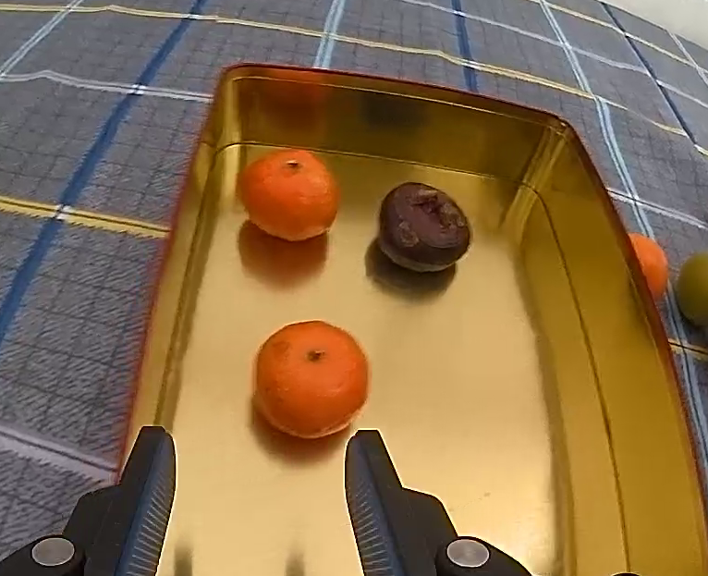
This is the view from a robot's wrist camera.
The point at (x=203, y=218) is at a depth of 24 cm.
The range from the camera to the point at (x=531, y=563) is 18 cm.
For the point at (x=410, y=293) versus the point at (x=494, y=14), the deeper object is the point at (x=494, y=14).
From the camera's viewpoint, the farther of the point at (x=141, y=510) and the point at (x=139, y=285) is the point at (x=139, y=285).
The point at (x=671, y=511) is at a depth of 16 cm.
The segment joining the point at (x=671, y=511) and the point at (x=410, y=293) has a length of 14 cm.
